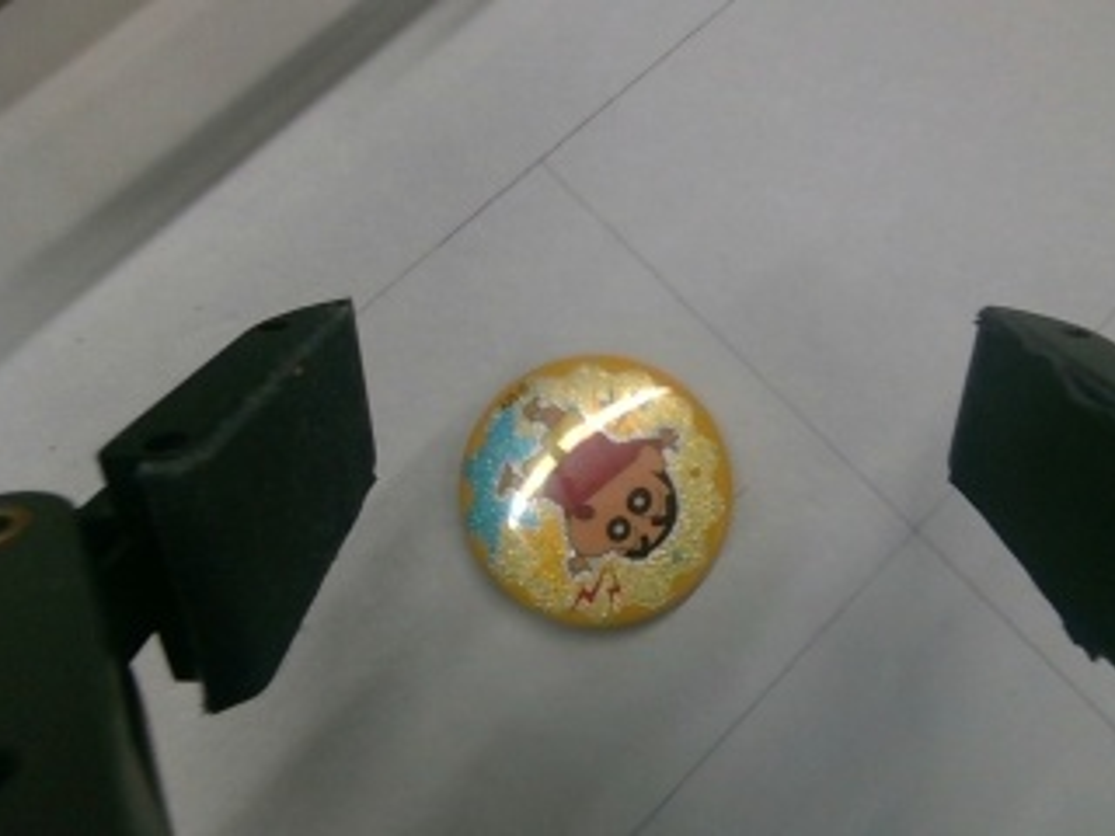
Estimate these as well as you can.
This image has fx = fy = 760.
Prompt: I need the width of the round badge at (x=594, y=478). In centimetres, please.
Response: roughly 4.3 centimeters

